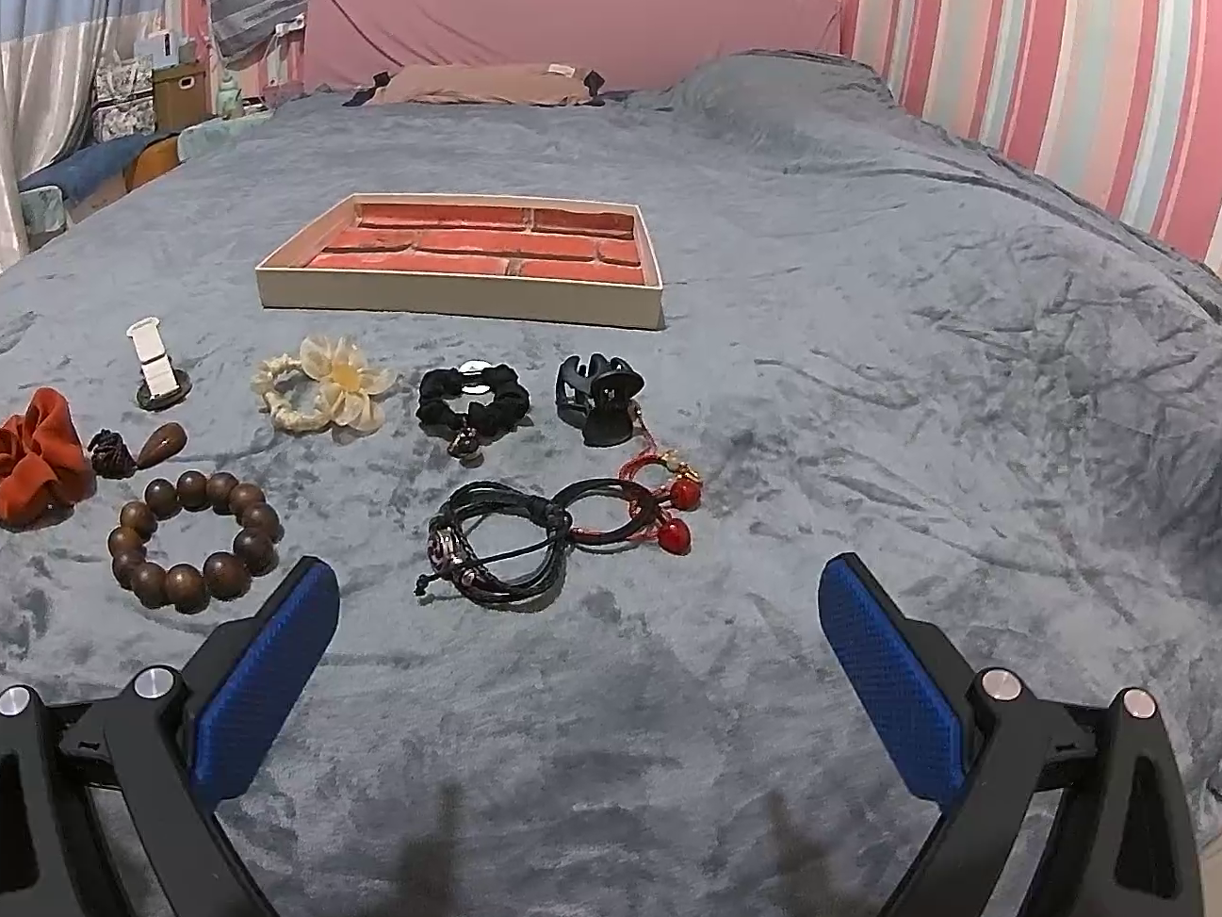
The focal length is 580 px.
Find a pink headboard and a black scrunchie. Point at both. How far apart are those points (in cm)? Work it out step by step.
Pink headboard: at (644, 21), depth ~ 173.9 cm
Black scrunchie: at (487, 421), depth ~ 32.0 cm
Gap in the image plane ~ 137.4 cm
Depth gap = 173.9 - 32.0 = 141.9 cm
Total distance = sqrt(gap in the image plane**2 + depth gap**2) = sqrt(137.4**2 + 141.9**2) = 197.5 cm
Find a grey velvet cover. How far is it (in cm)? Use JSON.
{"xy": [633, 800], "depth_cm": 16.9}
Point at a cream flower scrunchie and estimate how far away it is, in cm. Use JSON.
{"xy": [350, 387], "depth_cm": 32.4}
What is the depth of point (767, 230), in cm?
68.6
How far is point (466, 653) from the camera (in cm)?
21.3
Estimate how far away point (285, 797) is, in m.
0.150
